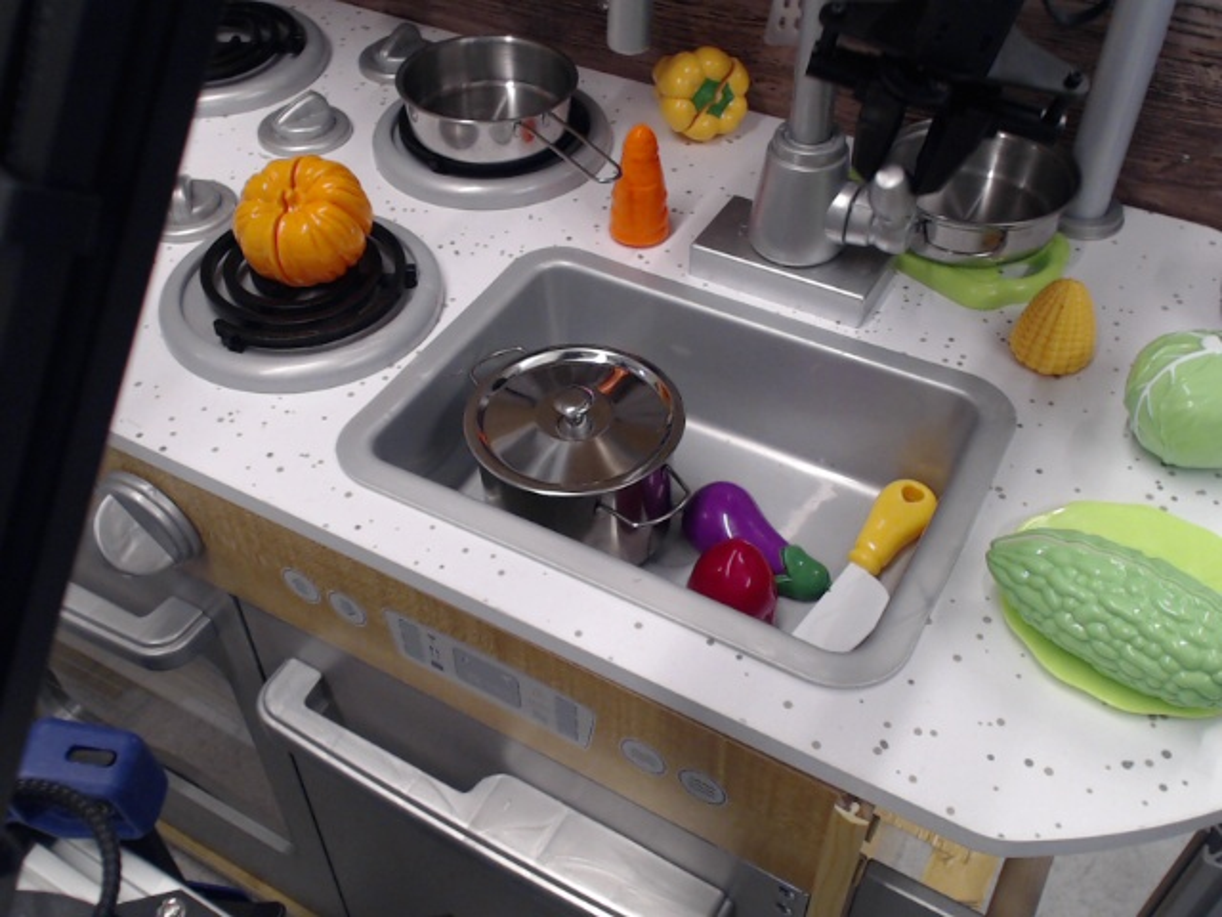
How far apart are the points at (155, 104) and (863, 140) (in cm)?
36.8
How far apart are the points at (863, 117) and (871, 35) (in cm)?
3.4
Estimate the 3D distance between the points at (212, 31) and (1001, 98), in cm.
36.6
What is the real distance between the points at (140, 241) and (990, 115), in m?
0.369
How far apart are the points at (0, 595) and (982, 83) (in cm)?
39.8
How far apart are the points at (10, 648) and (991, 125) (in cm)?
39.5
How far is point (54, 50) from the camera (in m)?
0.142
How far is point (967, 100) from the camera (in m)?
0.453
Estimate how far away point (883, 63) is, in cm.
44.9
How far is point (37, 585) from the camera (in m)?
0.175
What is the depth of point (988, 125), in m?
0.449
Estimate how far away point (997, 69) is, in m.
0.436
